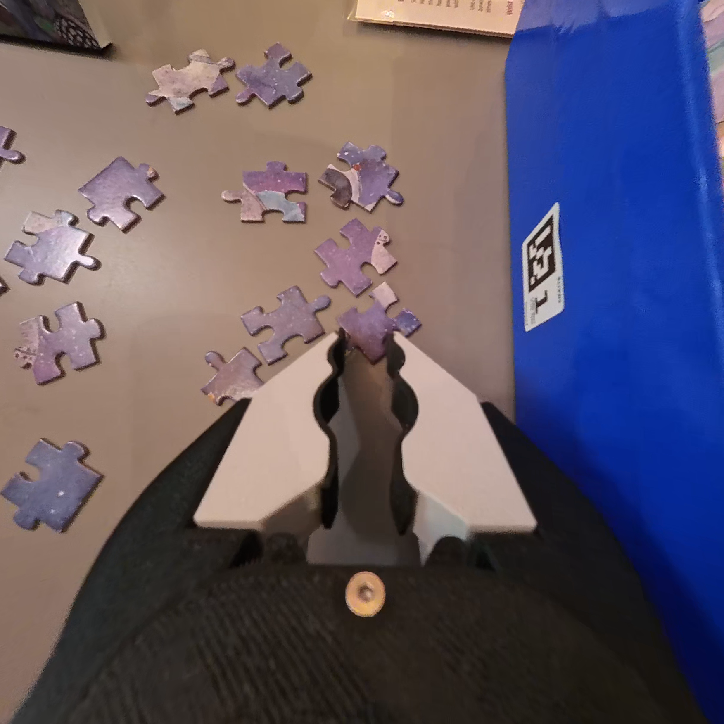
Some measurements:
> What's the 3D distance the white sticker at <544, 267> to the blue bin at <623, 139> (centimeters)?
Estimated: 4.9 centimeters.
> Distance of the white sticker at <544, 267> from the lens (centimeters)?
12.5 centimeters from the camera.
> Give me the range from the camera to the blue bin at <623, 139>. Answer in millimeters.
Around 79 millimeters.
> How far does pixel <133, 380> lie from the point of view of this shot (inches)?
That's 6.0 inches.
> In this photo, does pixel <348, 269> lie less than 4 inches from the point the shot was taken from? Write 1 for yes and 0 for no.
0
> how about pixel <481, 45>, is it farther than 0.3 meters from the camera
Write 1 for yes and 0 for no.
0
